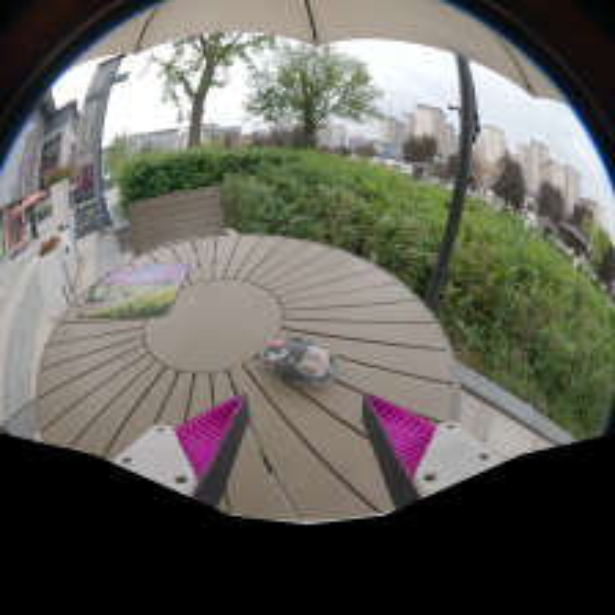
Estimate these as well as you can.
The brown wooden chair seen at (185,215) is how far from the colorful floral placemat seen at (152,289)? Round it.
78 cm
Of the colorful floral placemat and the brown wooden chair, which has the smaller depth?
the colorful floral placemat
